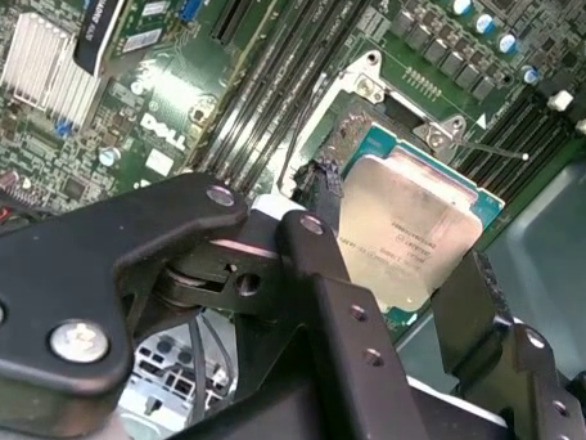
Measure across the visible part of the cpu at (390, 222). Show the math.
Actual size ~ 4.1 cm
Endpoints: (343, 193), (456, 264)
Size in pixels = sqrt((456 - 343)**2 + (264 - 193)**2) = 133 px
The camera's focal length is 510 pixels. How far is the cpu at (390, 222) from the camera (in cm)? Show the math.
Depth = focal length * actual size / size in pixels = 510 * 4.1 / 133 = 15.7 cm
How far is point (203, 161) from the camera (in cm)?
28.5
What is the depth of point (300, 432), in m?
0.07
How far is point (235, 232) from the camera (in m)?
0.11
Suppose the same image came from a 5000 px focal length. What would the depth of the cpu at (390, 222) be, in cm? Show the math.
Depth = focal length * actual size / size in pixels = 5000 * 4.1 / 133 = 154.1 cm
